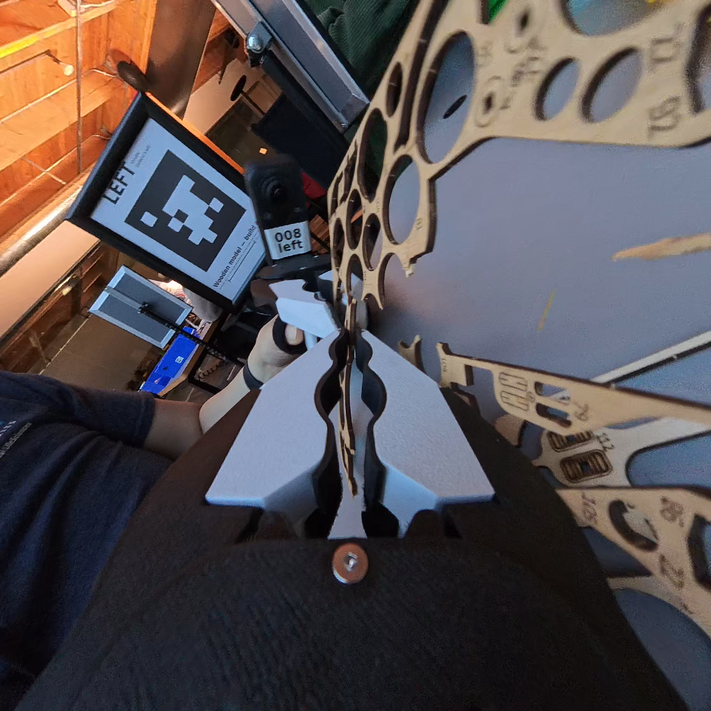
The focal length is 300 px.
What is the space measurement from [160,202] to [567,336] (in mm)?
668

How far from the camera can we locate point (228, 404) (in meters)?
0.390

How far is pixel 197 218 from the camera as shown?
22.61 inches

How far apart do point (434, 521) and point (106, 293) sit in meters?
1.616

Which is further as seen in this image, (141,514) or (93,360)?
(93,360)

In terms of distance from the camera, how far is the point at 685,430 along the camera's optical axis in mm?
83

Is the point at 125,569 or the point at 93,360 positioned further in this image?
the point at 93,360

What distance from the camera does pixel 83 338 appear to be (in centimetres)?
457.7

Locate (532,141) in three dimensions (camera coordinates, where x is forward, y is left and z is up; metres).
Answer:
(0.216, -0.128, 0.155)

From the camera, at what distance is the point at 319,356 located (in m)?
0.111

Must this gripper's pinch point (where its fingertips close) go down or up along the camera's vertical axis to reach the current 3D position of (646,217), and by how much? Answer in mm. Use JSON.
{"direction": "up", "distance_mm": 45}

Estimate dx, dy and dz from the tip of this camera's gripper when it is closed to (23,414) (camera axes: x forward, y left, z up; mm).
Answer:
(142, 327, -72)

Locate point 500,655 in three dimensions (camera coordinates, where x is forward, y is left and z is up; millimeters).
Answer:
(41, -20, -41)

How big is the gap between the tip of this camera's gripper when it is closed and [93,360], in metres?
5.881

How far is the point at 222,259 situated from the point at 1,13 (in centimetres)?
459.0

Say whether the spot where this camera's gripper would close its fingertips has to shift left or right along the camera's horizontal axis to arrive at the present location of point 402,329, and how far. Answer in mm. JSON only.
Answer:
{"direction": "right", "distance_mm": 36}

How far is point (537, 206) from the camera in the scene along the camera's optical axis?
0.178 meters

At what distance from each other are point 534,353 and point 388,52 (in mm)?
678

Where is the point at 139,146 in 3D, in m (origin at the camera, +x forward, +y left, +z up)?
(0.505, 0.366, 0.353)

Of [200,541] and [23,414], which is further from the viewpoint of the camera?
[23,414]

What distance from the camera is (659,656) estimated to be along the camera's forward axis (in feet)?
0.232

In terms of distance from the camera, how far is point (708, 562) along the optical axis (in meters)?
0.070

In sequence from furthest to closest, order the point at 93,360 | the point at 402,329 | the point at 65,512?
the point at 93,360 → the point at 65,512 → the point at 402,329

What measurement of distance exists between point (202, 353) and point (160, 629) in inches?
74.23

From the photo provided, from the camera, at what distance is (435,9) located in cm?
7.9

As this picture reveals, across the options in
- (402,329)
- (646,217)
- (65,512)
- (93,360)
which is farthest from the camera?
(93,360)

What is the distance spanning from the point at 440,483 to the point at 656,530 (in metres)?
0.062
